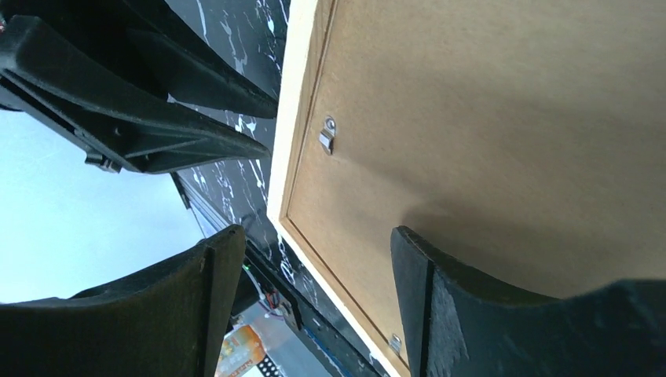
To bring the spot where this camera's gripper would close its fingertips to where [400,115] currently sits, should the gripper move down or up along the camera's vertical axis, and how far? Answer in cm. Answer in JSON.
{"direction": "up", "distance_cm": 4.6}

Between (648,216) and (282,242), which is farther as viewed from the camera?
(282,242)

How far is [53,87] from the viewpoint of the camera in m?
0.129

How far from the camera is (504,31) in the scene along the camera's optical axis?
0.279ft

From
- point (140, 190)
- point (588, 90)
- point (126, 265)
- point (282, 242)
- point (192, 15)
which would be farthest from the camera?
point (126, 265)

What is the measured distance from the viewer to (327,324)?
0.366 meters

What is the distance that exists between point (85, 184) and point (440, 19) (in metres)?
0.673

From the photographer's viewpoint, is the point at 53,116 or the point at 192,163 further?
the point at 192,163

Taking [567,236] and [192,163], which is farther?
[192,163]

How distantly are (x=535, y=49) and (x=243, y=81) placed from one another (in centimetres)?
15.2

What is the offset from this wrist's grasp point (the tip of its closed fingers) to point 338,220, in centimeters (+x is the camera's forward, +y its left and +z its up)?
(5.0, -1.1, 0.1)

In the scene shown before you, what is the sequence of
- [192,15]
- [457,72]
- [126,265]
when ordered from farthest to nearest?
[126,265]
[192,15]
[457,72]

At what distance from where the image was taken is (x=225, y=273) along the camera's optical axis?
0.121 meters

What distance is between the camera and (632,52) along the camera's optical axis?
0.224ft

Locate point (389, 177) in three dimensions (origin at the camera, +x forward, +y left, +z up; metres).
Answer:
(0.146, -0.024, 0.006)

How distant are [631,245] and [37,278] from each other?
0.798m

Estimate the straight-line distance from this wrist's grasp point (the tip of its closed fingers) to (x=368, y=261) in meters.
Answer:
0.058

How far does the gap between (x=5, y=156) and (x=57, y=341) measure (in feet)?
2.097

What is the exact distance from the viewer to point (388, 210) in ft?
0.517

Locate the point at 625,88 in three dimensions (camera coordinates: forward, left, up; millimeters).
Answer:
(72, -62, 22)

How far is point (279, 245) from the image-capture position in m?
0.356

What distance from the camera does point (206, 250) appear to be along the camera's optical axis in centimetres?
10.7

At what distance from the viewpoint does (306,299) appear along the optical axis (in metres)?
0.397

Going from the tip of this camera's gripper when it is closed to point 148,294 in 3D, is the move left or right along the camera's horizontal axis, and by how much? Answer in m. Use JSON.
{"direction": "left", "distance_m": 0.032}

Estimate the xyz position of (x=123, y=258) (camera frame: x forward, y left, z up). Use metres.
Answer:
(0.685, 0.426, -0.134)

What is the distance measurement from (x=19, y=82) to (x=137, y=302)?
118 mm

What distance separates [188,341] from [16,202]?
63.9cm
